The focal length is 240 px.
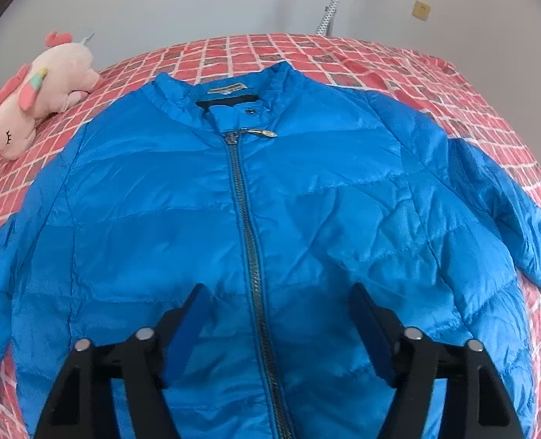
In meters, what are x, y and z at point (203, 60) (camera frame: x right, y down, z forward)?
(-0.122, -0.282, 0.336)

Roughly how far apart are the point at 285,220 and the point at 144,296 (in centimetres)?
10.0

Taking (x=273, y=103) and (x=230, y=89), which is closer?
(x=273, y=103)

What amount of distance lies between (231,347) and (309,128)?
0.614ft

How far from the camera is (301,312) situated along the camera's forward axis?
0.387 ft

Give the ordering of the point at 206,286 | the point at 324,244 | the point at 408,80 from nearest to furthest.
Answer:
the point at 206,286 → the point at 324,244 → the point at 408,80

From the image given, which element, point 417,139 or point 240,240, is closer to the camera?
point 240,240

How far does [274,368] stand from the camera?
0.336 feet

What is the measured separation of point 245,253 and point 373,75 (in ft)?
1.182

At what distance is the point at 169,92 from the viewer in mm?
208

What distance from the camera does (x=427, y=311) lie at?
0.359ft

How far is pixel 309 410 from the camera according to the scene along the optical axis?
8.5 centimetres

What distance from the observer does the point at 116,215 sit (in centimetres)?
14.3

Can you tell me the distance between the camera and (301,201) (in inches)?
6.37

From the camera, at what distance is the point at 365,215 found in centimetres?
15.4

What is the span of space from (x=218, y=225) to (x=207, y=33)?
94.5 cm

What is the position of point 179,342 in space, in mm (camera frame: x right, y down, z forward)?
(-34, 46, 75)

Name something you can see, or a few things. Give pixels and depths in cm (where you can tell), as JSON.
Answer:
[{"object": "bed", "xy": [470, 103]}, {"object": "collar", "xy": [225, 92], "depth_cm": 24.4}]
